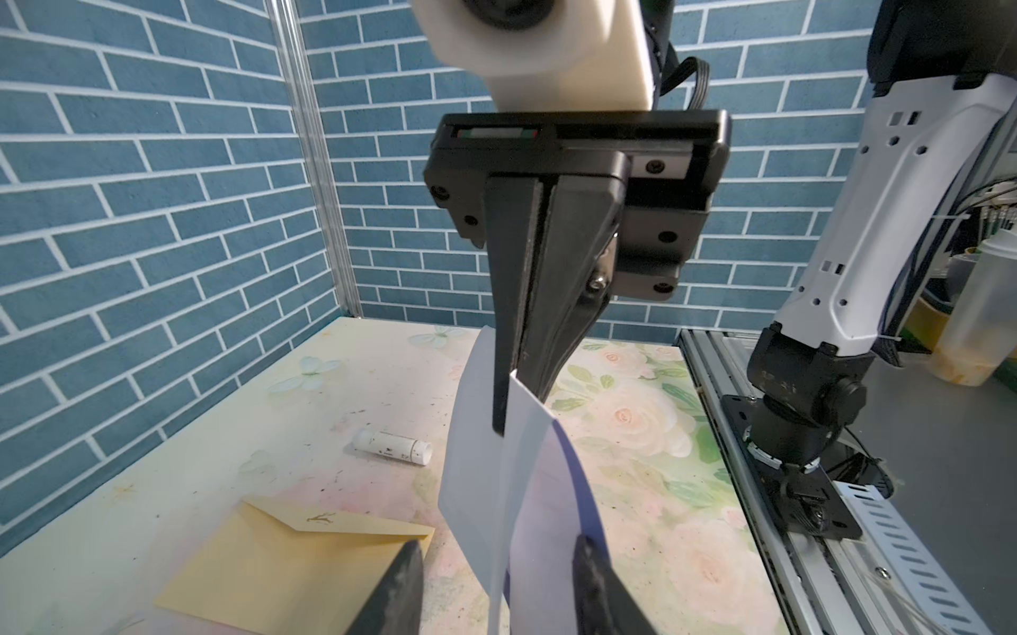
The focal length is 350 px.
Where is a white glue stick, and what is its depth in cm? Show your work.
Pixel: (392, 445)
Opposite edges: (354, 436), (431, 455)
Apparent size = sqrt((431 - 354)**2 + (455 - 436)**2) = 79 px
Real size ~ 10.2 cm
Depth = focal length * real size / apparent size = 350 * 10.2 / 79 = 45.2 cm
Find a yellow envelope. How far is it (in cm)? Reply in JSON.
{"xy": [286, 561], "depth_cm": 33.8}
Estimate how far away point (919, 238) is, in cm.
27.7
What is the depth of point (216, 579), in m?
0.326
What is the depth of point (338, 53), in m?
0.619
